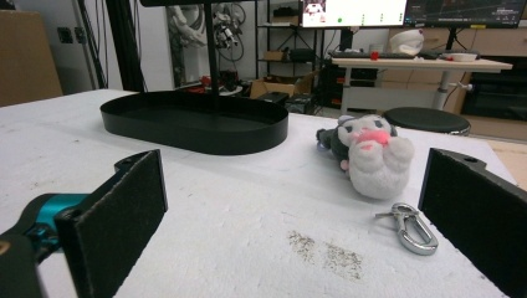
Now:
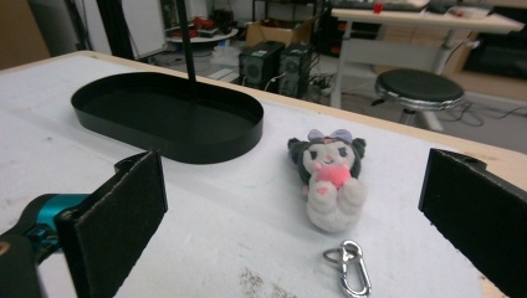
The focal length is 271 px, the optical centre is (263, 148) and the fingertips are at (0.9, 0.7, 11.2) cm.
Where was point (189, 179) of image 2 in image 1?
[219, 166]
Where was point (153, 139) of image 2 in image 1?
[180, 136]
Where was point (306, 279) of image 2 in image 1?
[362, 239]
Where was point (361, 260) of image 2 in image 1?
[417, 219]
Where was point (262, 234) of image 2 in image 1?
[305, 204]
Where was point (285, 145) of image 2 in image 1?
[313, 139]
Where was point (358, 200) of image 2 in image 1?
[406, 154]
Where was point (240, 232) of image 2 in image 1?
[281, 203]
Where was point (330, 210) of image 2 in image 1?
[378, 167]
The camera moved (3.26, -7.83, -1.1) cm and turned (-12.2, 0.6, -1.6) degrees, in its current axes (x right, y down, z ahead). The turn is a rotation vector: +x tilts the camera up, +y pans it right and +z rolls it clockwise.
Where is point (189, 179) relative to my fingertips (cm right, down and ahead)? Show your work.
Match in image 1: (219, 166)
Lens distortion: small
Without the rotation = (219, 166) rotated by (12.2, -0.6, 1.6) degrees = (216, 107)
Disparity in y = 107 - 179 = -72 px
Pixels from centre = 107 - 148 = -41 px
Depth = (focal length * move down - pixels from centre * move ahead) / disparity = (271 * (-7.83) - (-41) * (-1.1)) / (-72) = (-2121.93 - 45.1) / (-72) = -2167.03 / (-72) = 30.1 cm
Right of the camera = (x - centre x) * depth / focal length = (189 - 263) * 30.1 / 271 = -8.2 cm
Down from the camera = (y - centre y) * depth / focal length = (179 - 148) * 30.1 / 271 = 3.4 cm
From the fingertips = (right, down, depth) - fingertips = (-8.2, 3.4, 30.1) - (0.9, 0.7, 11.2) = (-9.1, 2.7, 18.9) cm
Is that point where the fingertips would close? no
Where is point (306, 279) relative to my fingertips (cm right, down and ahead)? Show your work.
Match in image 1: (362, 239)
Lens distortion: small
Without the rotation = (362, 239) rotated by (12.2, -0.6, 1.6) degrees = (353, 181)
Disparity in y = 181 - 279 = -98 px
Pixels from centre = 181 - 148 = 33 px
Depth = (focal length * move down - pixels from centre * move ahead) / disparity = (271 * (-7.83) - 33 * (-1.1)) / (-98) = (-2121.93 - (-36.3)) / (-98) = -2085.63 / (-98) = 21.3 cm
Right of the camera ≈ 3.4 cm
Down from the camera ≈ 10.4 cm
From the fingertips = (right, down, depth) - fingertips = (3.4, 10.4, 21.3) - (0.9, 0.7, 11.2) = (2.5, 9.7, 10.1) cm
Is that point where the fingertips would close? no
